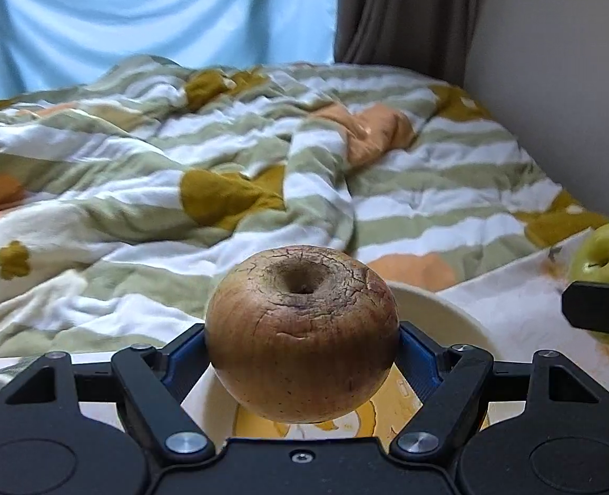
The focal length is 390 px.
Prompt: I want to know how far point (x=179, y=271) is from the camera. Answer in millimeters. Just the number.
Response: 538

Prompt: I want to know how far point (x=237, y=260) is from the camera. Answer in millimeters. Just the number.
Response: 501

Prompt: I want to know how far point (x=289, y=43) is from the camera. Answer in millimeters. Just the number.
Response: 1271

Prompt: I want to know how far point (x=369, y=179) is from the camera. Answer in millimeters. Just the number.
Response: 725

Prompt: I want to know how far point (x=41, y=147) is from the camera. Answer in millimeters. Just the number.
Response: 615

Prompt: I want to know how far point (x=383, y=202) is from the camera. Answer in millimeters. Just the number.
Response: 690

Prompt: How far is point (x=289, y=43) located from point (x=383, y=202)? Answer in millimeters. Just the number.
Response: 891

